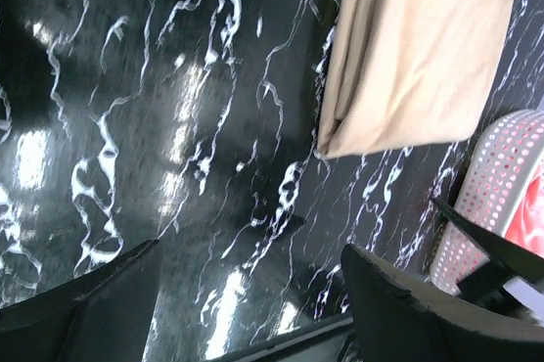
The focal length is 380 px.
### What's the lateral misalignment of the tan cloth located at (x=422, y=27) relative to the jaws in meters?
right 0.129

